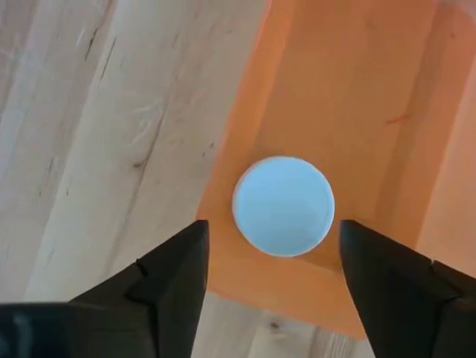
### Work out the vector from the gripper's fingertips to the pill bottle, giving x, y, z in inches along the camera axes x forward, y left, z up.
(0.4, -0.1, 0.4)

